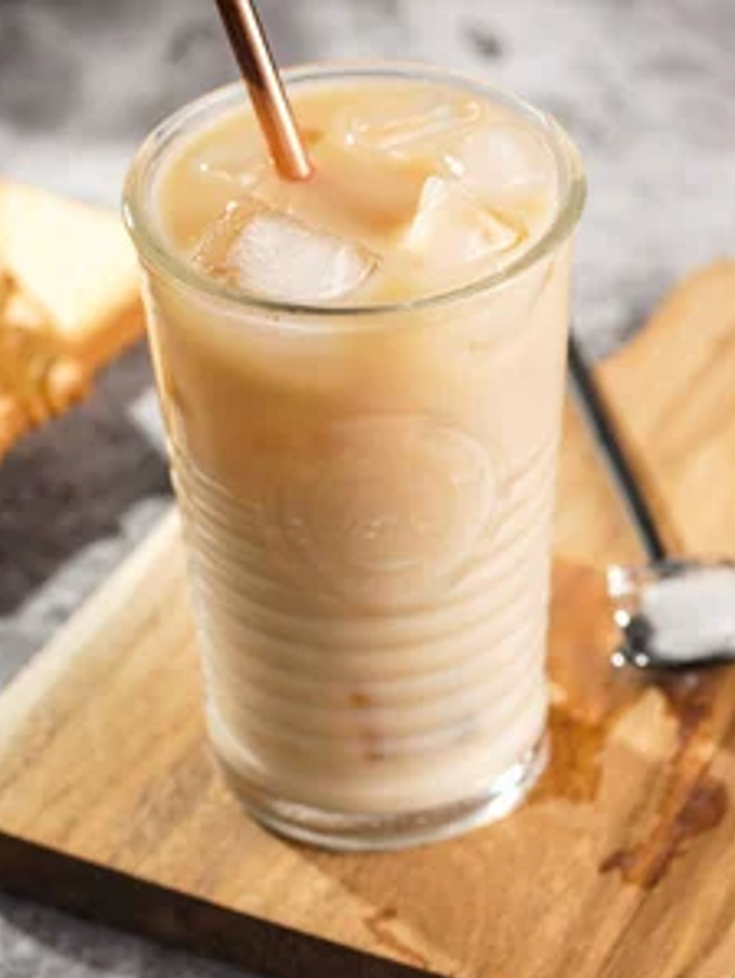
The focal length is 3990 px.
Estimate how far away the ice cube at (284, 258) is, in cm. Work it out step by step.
Edges: (230, 239), (358, 291)
Actual span ≈ 2.4 cm
Apparent span = sqrt((358 - 230)^2 + (291 - 239)^2) = 138 px
Distance from the camera = focal length * actual span / apparent span = 3990 * 2.4 / 138 = 69.4 cm
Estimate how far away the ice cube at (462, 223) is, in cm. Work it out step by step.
Edges: (400, 239), (527, 239)
Actual span ≈ 2.2 cm
Apparent span = 527 - 400 = 127 px
Distance from the camera = focal length * actual span / apparent span = 3990 * 2.2 / 127 = 69.1 cm
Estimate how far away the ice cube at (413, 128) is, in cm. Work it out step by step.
Edges: (328, 112), (498, 131)
Actual span ≈ 3.0 cm
Apparent span = sqrt((498 - 328)^2 + (131 - 112)^2) = 171 px
Distance from the camera = focal length * actual span / apparent span = 3990 * 3.0 / 171 = 70.0 cm
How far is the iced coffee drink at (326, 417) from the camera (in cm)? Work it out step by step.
Edges: (350, 73), (350, 849)
Actual span ≈ 13.6 cm
Apparent span = 849 - 73 = 776 px
Distance from the camera = focal length * actual span / apparent span = 3990 * 13.6 / 776 = 69.9 cm
